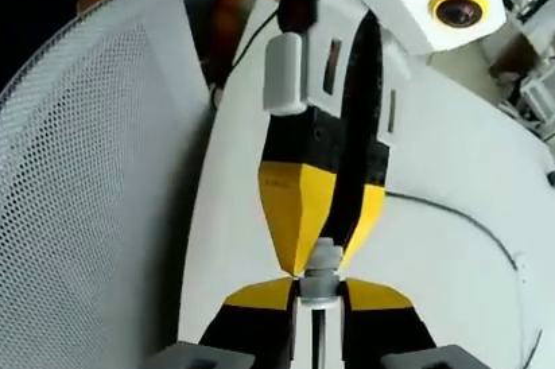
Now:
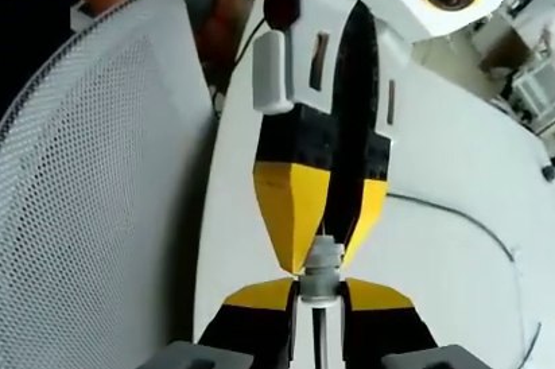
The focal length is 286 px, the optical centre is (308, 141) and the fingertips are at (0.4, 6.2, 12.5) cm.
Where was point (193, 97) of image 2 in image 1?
[189, 90]
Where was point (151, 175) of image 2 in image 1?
[143, 166]
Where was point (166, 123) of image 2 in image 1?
[160, 114]
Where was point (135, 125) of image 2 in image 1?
[128, 115]
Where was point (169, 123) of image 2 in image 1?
[164, 114]
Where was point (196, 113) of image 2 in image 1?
[192, 106]
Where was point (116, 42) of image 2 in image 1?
[111, 31]
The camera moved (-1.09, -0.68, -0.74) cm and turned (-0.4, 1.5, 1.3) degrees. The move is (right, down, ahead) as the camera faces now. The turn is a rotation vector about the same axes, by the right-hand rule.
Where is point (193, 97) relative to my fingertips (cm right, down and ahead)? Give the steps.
Match in image 1: (189, 90)
Lens distortion: small
Corrected for the turn = (189, 90) rotated by (0.4, -1.5, -1.3) degrees = (179, 90)
Disparity in x = 179 - 193 = -14 px
Pixels from centre = 179 - 308 = -129 px
Depth = (focal length * move right - pixels from centre * move ahead) / disparity = (286 * (-1.09) - (-129) * (-0.74)) / (-14) = (-311.74 - 95.46) / (-14) = -407.2 / (-14) = 29.1 cm
Right of the camera: about -12.5 cm
Down from the camera: about -4.8 cm
From the fingertips = (right, down, depth) - fingertips = (-12.5, -4.8, 29.1) - (0.4, 6.2, 12.5) = (-12.9, -11.0, 16.6) cm
Would the fingertips close on that exact spot? no
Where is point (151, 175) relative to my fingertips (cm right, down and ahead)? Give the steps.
Match in image 1: (143, 166)
Lens distortion: too large to triangulate
Depth by eye: about 23.2 cm
Right of the camera: about -14.3 cm
Down from the camera: about 3.1 cm
From the fingertips = (right, down, depth) - fingertips = (-14.3, 3.1, 23.2) - (0.4, 6.2, 12.5) = (-14.7, -3.1, 10.7) cm
Would the fingertips close on that exact spot? no
